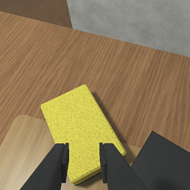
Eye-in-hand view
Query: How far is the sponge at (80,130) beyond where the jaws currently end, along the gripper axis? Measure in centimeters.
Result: Approx. 13 cm.
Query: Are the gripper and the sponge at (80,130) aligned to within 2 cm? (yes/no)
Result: No.
